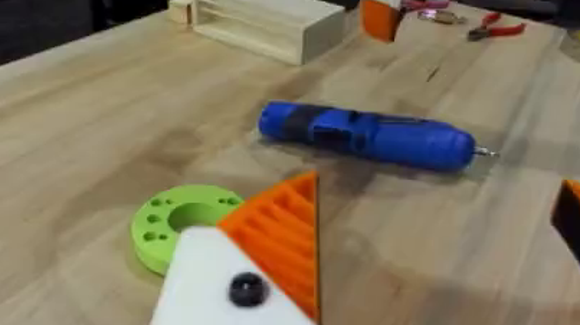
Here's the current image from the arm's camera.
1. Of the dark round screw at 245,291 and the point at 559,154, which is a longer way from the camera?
point at 559,154
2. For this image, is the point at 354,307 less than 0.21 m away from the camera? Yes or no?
No
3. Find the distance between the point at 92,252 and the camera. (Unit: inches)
15.3
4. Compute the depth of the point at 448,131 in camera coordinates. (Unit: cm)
47.0
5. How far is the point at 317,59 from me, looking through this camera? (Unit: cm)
69.7
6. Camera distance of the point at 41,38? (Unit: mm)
2651
